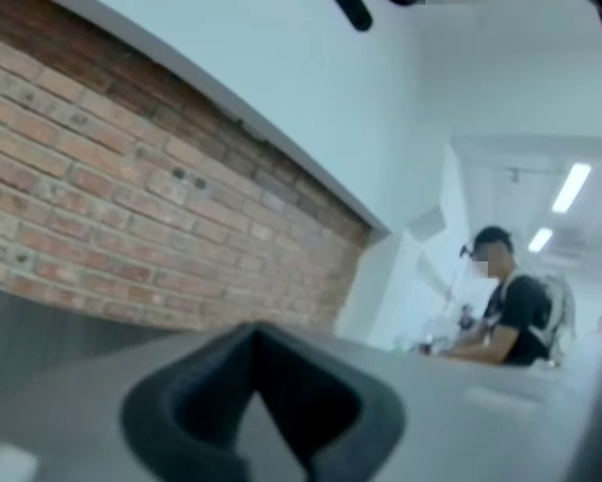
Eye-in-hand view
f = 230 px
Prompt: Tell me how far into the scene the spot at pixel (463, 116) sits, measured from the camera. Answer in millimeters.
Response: 1246 mm

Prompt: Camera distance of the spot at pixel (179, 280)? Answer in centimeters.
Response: 61 cm

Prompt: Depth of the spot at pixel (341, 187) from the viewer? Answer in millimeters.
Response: 882 mm

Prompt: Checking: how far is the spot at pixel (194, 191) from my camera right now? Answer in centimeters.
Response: 59 cm

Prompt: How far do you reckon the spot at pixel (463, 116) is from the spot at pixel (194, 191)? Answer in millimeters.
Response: 1598 mm

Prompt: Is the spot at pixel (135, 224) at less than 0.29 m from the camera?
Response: No

